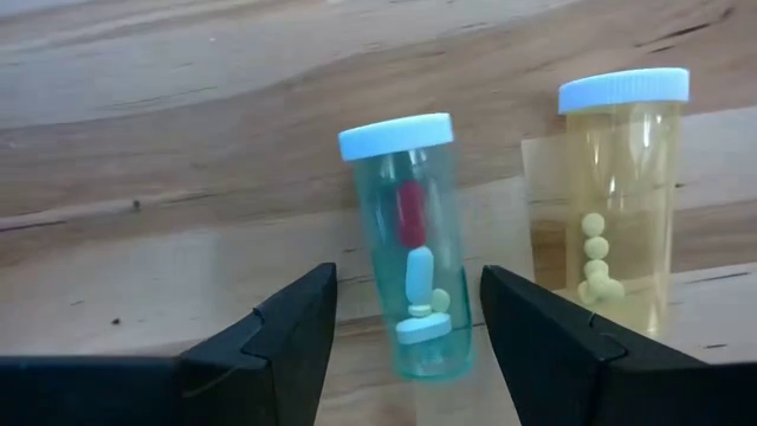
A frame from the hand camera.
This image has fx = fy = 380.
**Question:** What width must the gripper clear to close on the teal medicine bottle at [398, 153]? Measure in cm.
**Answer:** 2 cm

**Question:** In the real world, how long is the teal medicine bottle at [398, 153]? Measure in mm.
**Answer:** 68 mm

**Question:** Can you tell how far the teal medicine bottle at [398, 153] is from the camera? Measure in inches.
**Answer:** 4 in

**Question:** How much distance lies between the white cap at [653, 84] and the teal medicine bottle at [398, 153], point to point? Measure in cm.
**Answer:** 6 cm

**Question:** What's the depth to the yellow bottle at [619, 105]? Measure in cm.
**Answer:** 9 cm

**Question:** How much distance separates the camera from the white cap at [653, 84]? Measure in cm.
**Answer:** 8 cm

